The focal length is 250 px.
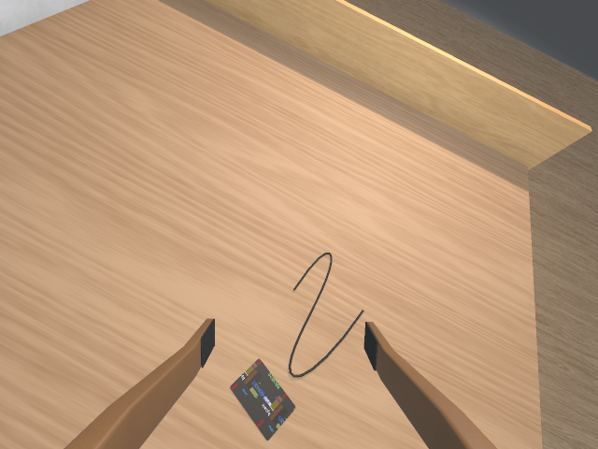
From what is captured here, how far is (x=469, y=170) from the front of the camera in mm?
682

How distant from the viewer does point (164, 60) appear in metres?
0.613

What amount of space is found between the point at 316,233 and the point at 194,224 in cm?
22.7

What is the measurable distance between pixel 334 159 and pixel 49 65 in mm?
648

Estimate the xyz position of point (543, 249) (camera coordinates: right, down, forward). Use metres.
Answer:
(1.634, 0.166, 1.661)

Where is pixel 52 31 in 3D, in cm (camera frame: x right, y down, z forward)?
(-56.9, -44.6, 57.5)

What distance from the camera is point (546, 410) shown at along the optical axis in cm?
119.0

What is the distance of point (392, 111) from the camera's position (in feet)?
2.376

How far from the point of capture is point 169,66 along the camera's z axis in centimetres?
60.6

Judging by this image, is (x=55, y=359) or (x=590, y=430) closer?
(x=55, y=359)

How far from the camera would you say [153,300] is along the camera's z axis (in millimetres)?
380

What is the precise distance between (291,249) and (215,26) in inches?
27.72

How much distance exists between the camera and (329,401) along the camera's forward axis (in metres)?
0.372

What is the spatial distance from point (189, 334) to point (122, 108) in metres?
0.483

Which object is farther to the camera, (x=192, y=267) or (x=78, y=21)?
(x=78, y=21)

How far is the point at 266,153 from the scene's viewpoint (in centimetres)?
55.4

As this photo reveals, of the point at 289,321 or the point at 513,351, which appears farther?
the point at 513,351
